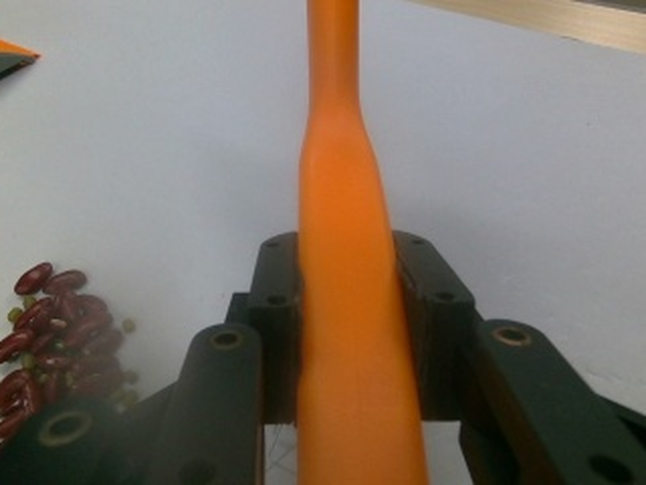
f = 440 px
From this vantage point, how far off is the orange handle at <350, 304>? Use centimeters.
8.6 cm.
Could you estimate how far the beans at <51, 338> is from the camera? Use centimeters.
15.0 cm.
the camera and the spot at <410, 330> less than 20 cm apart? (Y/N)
Y.
